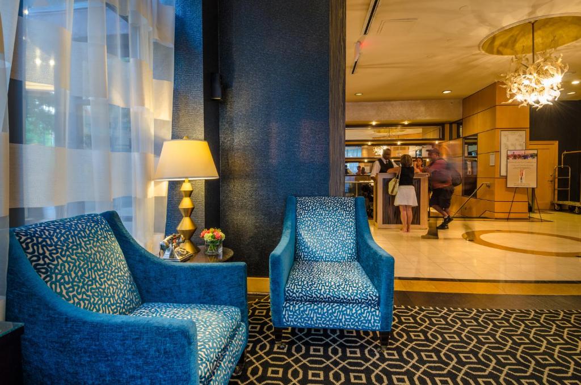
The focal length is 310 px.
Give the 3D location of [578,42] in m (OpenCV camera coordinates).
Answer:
(4.31, -2.25, 4.71)

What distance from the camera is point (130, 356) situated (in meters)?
1.00

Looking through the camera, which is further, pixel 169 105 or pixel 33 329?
pixel 169 105

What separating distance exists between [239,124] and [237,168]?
0.41 metres

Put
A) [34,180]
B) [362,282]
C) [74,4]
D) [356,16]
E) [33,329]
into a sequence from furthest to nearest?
[356,16] > [362,282] > [74,4] > [34,180] > [33,329]

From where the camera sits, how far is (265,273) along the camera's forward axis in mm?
2984

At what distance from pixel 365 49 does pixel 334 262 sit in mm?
3912

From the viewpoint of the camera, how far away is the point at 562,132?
28.0 feet

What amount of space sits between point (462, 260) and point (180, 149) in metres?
3.67

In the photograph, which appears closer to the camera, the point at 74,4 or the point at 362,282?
the point at 74,4

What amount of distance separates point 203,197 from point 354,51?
12.9 ft

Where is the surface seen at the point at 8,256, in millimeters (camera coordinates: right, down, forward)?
(-971, 221, 1085)

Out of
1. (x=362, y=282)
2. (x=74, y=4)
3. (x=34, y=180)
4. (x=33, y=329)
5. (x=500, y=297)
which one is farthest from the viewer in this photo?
(x=500, y=297)

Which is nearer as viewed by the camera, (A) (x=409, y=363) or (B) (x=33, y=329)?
(B) (x=33, y=329)

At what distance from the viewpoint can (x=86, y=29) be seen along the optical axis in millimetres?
1605

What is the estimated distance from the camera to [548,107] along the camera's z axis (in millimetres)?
8461

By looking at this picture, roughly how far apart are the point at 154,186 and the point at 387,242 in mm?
3932

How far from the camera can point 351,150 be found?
31.0 feet

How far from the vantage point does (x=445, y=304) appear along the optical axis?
2.62 metres

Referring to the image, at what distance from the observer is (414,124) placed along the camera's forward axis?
29.9 ft

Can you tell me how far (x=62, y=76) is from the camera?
1.41 m

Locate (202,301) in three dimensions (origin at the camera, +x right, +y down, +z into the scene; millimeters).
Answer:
(-447, 558, 1605)

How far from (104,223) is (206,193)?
117 centimetres
